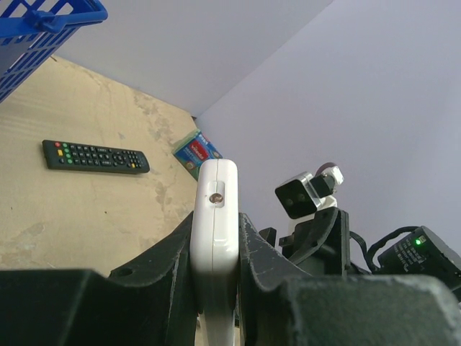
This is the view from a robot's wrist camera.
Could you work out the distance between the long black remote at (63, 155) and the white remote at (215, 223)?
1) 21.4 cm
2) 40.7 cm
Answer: 2
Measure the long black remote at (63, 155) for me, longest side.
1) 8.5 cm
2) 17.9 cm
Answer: 2
